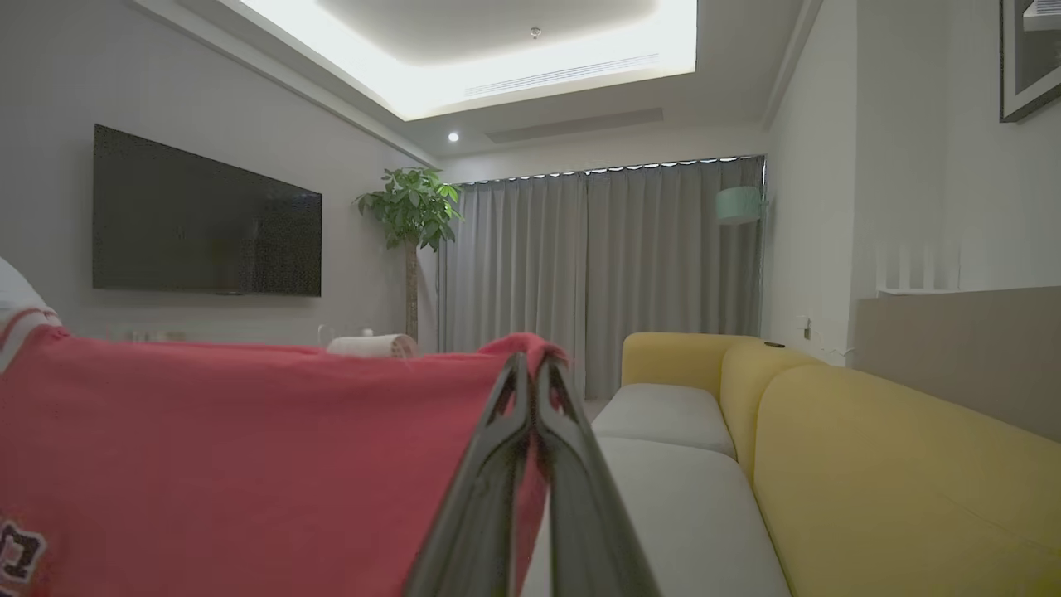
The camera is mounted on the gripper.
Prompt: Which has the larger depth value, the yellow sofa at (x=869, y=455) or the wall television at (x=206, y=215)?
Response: the wall television

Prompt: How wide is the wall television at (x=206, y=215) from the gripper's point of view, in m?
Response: 0.723 m

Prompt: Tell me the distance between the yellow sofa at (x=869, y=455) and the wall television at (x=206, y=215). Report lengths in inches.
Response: 111.5 in

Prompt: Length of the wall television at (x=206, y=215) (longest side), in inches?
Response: 47.8 in

